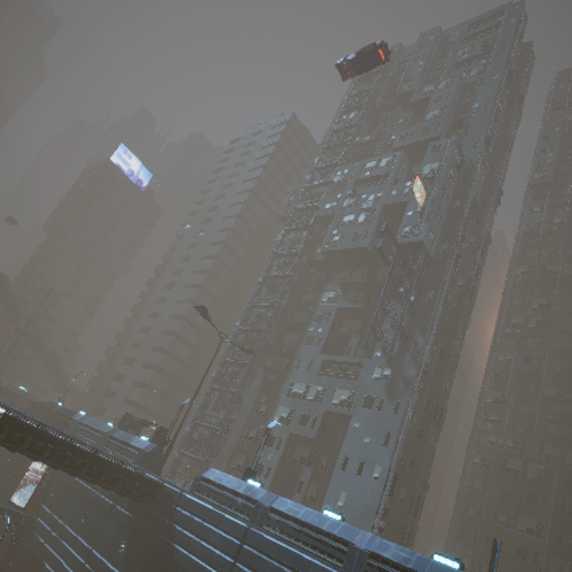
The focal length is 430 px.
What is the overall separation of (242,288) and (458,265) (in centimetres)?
3750

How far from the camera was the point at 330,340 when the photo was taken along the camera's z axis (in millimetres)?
48337

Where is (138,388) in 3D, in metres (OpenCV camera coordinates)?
(-21.80, 15.20, 59.96)

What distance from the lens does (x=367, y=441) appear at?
123 feet

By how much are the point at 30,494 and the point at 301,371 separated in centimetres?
2884

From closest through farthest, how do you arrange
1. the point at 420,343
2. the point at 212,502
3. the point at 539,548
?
the point at 212,502, the point at 420,343, the point at 539,548

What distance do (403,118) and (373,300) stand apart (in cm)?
3037

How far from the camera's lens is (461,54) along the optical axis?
67.7 metres

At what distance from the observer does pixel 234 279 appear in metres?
74.0

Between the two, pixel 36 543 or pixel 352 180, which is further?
pixel 352 180

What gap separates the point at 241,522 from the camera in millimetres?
22877

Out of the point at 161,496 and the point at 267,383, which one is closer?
the point at 161,496

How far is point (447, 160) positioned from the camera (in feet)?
165

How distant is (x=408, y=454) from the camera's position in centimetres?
4130

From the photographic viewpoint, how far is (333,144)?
66693mm

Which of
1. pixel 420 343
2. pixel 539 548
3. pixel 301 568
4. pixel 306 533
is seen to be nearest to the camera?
pixel 301 568

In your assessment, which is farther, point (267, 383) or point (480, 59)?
point (480, 59)

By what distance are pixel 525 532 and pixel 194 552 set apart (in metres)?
41.0

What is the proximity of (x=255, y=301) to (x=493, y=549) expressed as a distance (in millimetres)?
34538

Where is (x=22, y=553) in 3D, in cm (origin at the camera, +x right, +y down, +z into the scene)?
(-2149, 2183, 3072)

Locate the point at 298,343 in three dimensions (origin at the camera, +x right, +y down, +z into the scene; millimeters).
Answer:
(1196, 6665, 49186)

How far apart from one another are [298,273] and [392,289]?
38.9 feet

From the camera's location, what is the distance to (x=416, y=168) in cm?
5720
